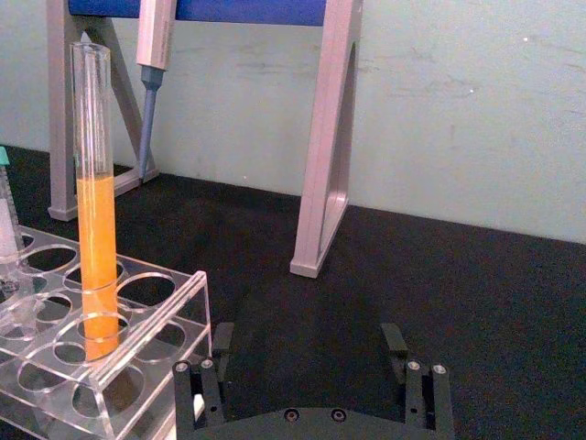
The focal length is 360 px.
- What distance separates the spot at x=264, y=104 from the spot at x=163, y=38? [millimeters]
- I get 172mm.
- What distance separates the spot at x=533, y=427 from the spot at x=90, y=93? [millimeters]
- I get 304mm.
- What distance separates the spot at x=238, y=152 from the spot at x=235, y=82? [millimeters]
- I get 91mm.
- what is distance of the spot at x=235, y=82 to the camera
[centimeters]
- That's 45.7cm.
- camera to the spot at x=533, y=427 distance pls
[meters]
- The spot at x=533, y=427 sits about 0.212m away.
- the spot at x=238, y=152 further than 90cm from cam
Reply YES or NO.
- NO
